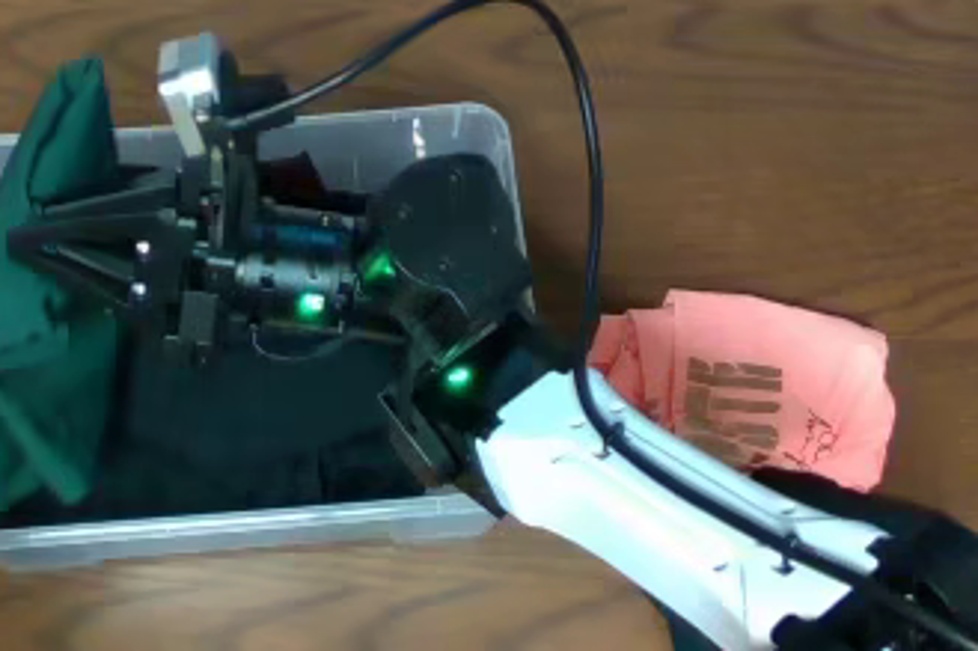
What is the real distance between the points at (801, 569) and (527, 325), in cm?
19.4
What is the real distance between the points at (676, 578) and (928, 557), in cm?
9.3
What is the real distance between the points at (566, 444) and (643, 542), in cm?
5.8
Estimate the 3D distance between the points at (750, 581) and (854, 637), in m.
0.040
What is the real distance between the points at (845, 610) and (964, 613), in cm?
3.7
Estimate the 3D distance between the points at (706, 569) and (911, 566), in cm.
7.0
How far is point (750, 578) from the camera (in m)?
0.482
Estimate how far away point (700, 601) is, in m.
0.513
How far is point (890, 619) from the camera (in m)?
0.482
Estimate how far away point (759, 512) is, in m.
0.502
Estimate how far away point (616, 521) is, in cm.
53.8
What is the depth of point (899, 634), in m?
0.490
